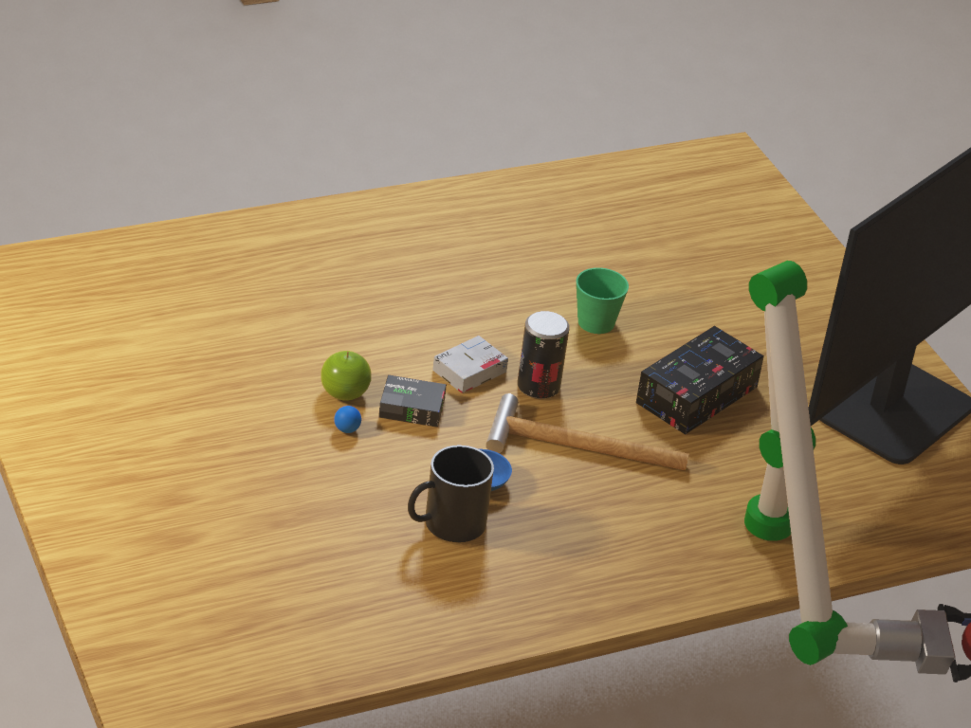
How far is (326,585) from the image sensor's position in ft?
10.547

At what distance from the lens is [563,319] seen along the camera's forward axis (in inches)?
138.99

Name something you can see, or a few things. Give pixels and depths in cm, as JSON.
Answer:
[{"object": "monitor", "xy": [895, 312], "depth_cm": 342.4}, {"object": "box", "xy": [470, 364], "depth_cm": 357.7}]

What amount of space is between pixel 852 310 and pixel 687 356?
362mm

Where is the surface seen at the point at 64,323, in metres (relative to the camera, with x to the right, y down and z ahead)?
(-0.639, -0.061, 3.605)

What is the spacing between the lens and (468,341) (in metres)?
3.620

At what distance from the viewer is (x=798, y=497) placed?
10.225 ft

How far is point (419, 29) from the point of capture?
610.2 cm

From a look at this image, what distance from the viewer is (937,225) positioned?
338.6cm

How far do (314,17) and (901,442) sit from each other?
2931 millimetres

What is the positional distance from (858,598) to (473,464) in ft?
4.898

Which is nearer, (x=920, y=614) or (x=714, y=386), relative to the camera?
(x=920, y=614)

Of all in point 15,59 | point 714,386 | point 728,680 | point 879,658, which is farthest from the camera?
point 15,59

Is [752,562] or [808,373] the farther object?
[808,373]

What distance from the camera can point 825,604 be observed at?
308.4cm

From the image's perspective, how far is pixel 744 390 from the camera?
3617 millimetres

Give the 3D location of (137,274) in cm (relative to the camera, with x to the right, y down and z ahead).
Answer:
(-54.5, -14.0, 371.9)

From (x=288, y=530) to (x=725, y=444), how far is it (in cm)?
68.3
